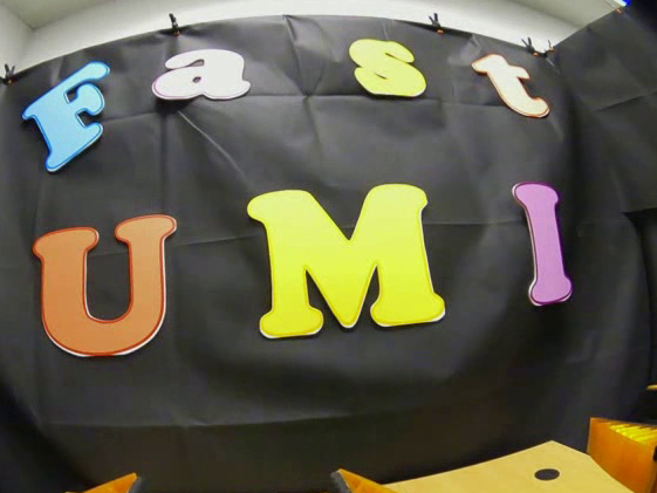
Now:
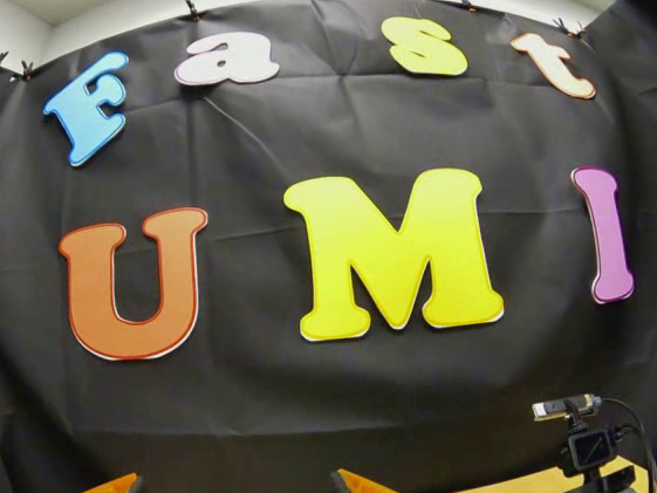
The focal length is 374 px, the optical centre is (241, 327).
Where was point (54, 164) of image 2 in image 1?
[31, 168]
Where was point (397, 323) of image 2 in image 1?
[347, 323]
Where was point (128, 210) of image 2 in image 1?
[101, 215]
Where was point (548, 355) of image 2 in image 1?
[487, 352]
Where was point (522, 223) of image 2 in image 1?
[465, 233]
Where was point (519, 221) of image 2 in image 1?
[462, 232]
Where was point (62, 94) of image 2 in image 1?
[42, 100]
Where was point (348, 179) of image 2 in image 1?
[306, 192]
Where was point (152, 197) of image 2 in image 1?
[125, 203]
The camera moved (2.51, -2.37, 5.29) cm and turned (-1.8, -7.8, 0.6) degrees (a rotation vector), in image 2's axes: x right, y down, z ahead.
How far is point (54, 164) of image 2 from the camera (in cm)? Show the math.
Same point in image 1: (31, 168)
Lens distortion: too large to triangulate
Depth: about 69.8 cm
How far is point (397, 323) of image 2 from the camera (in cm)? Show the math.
Same point in image 1: (347, 323)
Lens distortion: too large to triangulate
Depth: about 53.6 cm
